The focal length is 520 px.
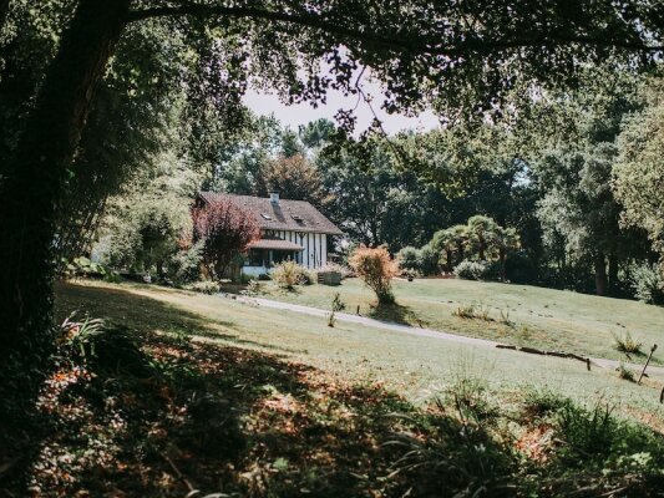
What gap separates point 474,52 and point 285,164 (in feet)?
211

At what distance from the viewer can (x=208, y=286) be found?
1082 inches

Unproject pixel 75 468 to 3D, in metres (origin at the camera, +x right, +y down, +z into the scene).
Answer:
(-1.74, 1.49, 3.52)

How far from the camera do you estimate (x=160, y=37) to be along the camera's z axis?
1019 cm

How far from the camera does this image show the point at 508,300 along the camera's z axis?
3397cm

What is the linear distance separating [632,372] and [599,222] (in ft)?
102

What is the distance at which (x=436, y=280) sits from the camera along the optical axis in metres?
41.2

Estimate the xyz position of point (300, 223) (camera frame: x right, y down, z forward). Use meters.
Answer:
(-3.07, -2.52, 51.38)

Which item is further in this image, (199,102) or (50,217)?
(199,102)

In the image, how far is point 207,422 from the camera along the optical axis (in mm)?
4464

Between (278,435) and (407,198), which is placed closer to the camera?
(278,435)

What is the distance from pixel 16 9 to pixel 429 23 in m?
7.94

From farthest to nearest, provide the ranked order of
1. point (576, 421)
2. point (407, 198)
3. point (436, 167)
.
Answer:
point (407, 198) → point (436, 167) → point (576, 421)

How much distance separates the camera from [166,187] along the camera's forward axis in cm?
2853

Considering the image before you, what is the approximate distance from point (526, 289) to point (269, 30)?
3553 cm

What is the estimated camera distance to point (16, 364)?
4.35 m

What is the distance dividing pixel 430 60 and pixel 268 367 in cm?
460

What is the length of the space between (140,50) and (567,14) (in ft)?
21.6

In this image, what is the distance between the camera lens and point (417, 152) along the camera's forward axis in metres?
9.74

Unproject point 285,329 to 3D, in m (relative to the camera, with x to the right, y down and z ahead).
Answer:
(-1.36, 2.38, 15.40)

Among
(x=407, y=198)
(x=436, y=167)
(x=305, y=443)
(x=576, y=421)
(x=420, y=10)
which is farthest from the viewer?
(x=407, y=198)

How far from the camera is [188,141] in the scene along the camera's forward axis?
11.4m

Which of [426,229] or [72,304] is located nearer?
[72,304]
